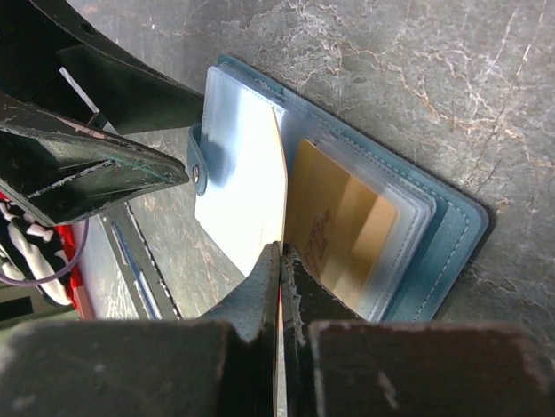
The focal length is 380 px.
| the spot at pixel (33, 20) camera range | 20 centimeters. |
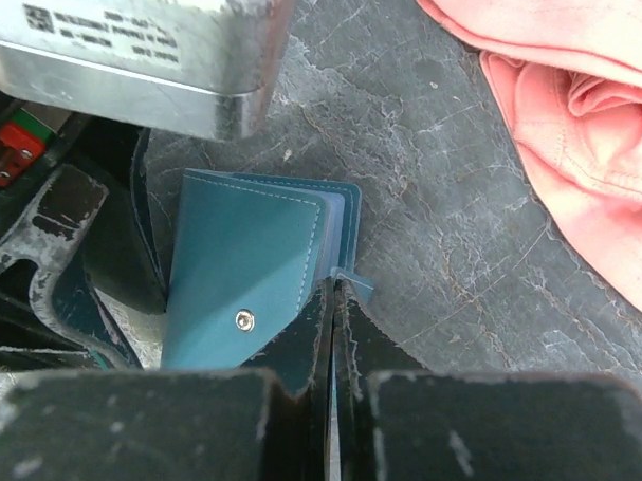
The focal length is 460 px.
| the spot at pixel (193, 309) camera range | 19 centimeters. |
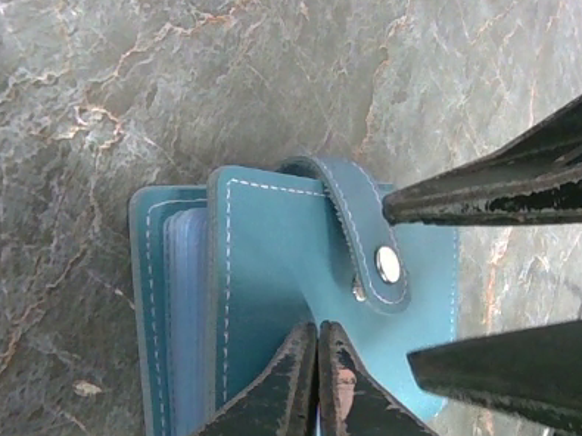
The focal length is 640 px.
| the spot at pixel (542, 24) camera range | 35 centimeters. |
